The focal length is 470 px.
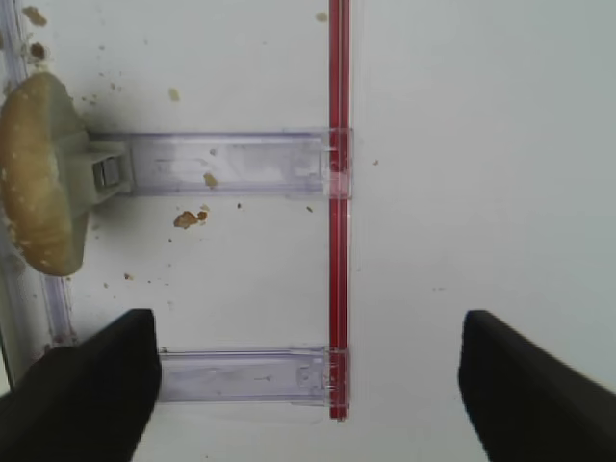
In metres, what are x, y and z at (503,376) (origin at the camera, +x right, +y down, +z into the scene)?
(0.039, 0.033, 0.096)

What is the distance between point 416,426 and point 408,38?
0.233 meters

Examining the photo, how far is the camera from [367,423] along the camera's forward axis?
301 millimetres

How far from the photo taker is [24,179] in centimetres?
16.9

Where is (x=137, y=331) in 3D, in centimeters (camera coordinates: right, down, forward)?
(-3.8, 2.5, 10.5)

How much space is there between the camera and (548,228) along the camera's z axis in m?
0.264

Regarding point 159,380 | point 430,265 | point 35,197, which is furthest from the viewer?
point 430,265

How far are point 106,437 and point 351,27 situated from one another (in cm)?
20.6

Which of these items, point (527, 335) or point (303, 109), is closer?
point (303, 109)

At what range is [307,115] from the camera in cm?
24.6

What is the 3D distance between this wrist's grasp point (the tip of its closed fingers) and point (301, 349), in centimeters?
17.3

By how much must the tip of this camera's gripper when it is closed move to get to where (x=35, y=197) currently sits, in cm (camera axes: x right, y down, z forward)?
(-10.0, -4.0, 5.2)

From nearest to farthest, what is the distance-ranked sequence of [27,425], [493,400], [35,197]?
[27,425] → [493,400] → [35,197]

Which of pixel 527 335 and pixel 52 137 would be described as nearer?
pixel 52 137

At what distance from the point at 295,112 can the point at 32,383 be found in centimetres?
18.7

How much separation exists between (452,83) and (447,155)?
37mm

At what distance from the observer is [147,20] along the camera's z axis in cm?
23.4

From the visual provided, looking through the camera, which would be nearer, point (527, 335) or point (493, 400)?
point (493, 400)

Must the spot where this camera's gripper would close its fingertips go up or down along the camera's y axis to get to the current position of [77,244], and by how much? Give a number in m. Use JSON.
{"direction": "up", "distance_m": 0.021}

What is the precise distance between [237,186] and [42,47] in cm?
11.8

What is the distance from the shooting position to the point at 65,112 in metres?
0.210

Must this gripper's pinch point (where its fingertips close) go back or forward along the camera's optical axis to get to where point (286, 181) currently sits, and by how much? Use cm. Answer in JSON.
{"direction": "forward", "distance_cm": 13.7}

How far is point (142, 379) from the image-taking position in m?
0.109

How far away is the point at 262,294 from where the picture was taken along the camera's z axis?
0.903ft

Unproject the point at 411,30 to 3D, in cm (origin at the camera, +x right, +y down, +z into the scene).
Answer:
(5.0, -9.2, 23.4)

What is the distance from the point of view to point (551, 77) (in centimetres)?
24.1
